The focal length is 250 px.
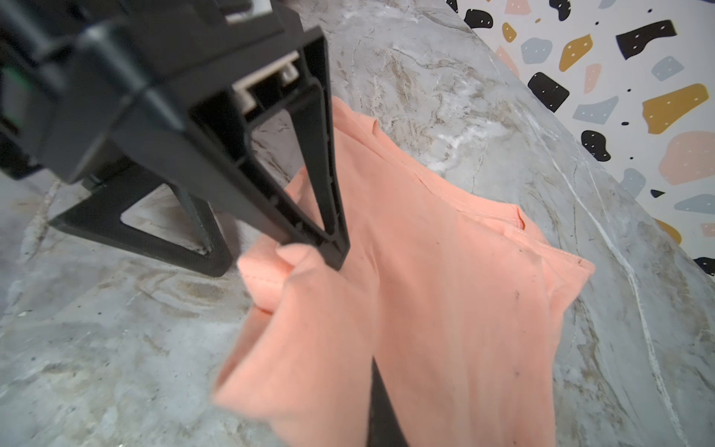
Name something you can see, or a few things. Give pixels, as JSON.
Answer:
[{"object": "peach shirt", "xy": [445, 290]}]

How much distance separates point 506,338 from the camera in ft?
0.653

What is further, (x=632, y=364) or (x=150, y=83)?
(x=632, y=364)

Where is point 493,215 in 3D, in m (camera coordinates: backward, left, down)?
(-0.251, -0.134, -0.008)

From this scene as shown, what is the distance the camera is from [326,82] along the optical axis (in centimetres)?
8.8

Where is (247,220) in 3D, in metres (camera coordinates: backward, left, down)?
(-0.075, 0.033, -0.001)

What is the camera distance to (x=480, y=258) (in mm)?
222

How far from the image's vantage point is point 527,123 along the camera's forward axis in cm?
33.6

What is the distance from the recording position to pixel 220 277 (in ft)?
0.523

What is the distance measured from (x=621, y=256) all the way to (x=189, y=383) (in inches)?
16.90

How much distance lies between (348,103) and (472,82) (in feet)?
0.616

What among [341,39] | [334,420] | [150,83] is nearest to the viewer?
[150,83]

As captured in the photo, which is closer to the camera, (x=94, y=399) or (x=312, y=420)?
(x=312, y=420)

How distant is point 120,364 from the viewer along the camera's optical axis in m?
0.139

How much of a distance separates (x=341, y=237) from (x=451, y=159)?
0.678ft

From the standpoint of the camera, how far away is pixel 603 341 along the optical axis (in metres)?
0.243

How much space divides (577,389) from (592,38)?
1.240 ft

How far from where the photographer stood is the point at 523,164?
304mm
